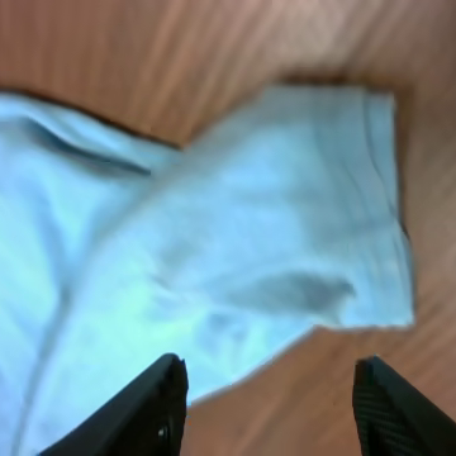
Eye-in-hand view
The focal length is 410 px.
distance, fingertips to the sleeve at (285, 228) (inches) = 4
